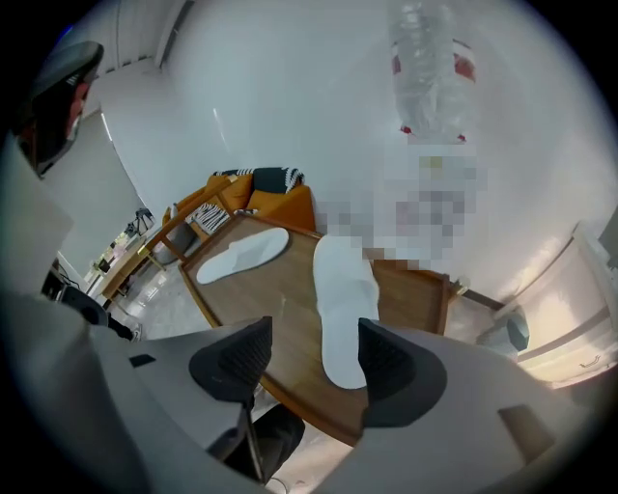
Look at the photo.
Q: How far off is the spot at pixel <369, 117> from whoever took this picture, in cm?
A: 48.7 centimetres.
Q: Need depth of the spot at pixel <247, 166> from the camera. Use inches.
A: 47.5 inches.
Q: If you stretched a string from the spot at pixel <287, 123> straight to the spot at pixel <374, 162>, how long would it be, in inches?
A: 22.8 inches.
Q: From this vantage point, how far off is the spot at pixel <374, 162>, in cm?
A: 61.9 centimetres.
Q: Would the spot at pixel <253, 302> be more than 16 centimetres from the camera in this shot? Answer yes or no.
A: Yes.
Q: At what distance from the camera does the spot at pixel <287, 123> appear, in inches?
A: 28.4 inches.
